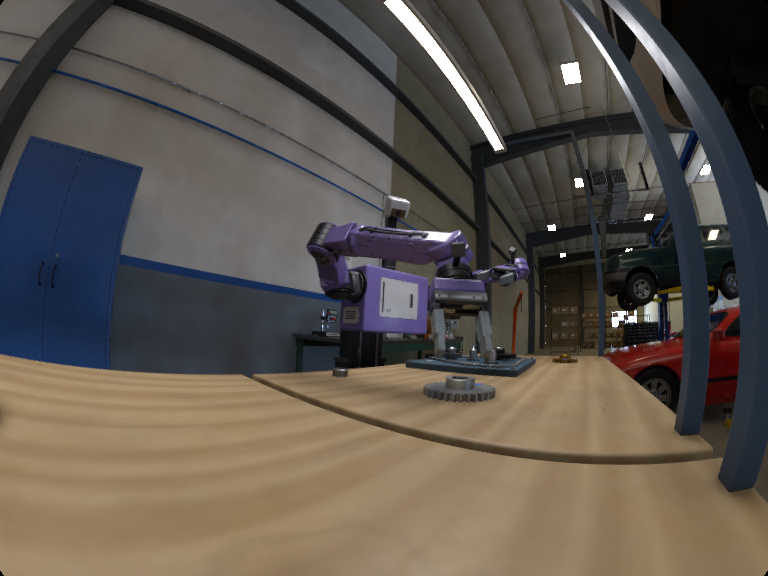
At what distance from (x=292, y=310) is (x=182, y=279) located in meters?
1.128

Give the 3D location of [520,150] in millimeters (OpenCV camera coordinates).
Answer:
(3737, -3765, 6642)

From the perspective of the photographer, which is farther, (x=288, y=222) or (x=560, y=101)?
(x=560, y=101)

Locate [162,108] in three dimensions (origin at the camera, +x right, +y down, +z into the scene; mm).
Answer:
(-1884, -1526, 1585)

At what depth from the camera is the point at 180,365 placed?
1.794 metres

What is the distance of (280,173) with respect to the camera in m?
2.637

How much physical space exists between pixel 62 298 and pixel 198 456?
174.2 cm

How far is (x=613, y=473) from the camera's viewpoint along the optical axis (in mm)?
123

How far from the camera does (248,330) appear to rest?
232.4 cm

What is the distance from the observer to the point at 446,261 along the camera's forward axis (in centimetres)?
53.0

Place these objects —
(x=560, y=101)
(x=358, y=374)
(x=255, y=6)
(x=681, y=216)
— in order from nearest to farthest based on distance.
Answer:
(x=681, y=216), (x=358, y=374), (x=255, y=6), (x=560, y=101)

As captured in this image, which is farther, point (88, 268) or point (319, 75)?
point (319, 75)

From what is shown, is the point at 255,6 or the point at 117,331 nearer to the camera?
the point at 117,331

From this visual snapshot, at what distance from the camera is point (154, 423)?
6.79 inches

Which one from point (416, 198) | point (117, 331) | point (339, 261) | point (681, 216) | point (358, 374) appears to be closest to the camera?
point (681, 216)

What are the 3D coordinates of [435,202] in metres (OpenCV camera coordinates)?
(0.999, -1.658, 5.349)

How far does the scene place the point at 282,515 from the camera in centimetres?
10.7

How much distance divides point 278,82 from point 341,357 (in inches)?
123.34

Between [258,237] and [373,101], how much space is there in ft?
10.155

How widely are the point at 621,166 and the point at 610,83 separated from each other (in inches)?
167.20

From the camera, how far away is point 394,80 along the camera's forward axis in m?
4.502

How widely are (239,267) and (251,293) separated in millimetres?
256

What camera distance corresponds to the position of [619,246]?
1468.8 centimetres
